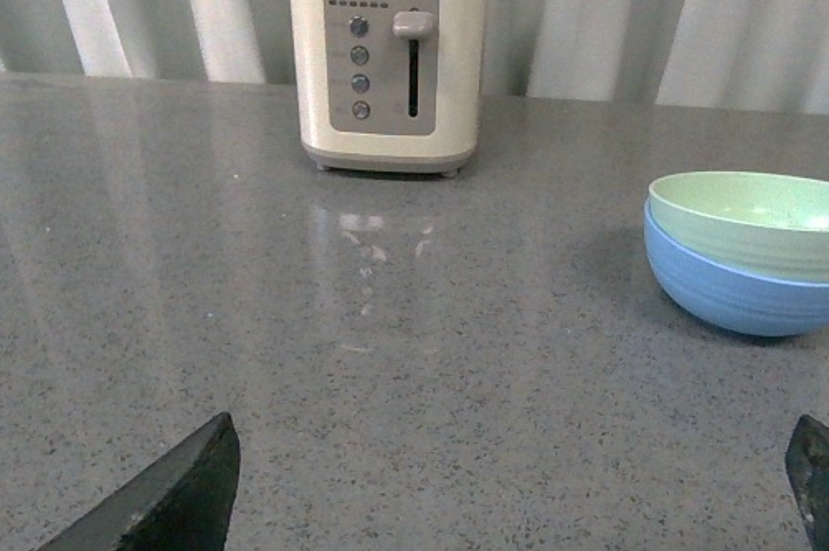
### Can you see if the blue bowl at 745,302 is left of the fingertips? (yes/no)
No.

### How far does the green bowl at 785,240 sit from the gripper fingertips? Measure in centimetres. Use a full sentence.
The separation between the fingertips and the green bowl at 785,240 measures 27.2cm.

### How much farther forward along the gripper's axis is the blue bowl at 745,302 than the fingertips? Measure in centimetres. Use a full sentence.
The approach depth from the fingertips to the blue bowl at 745,302 is about 22.2cm.

